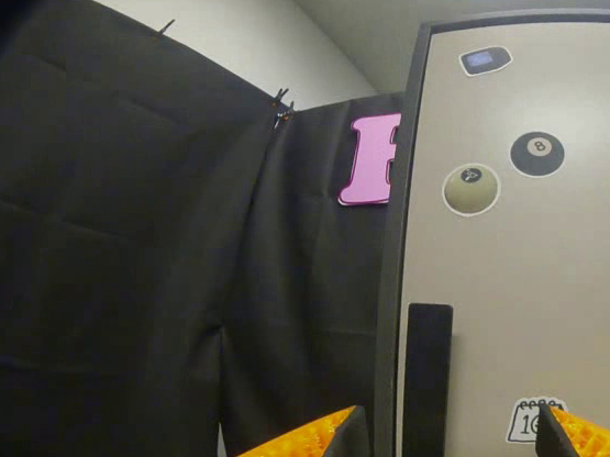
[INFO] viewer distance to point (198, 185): 1185 millimeters
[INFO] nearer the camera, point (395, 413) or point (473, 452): point (473, 452)
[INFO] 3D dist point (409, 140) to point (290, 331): 686 millimeters
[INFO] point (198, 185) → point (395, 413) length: 1105 millimeters
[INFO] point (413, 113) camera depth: 313 millimeters
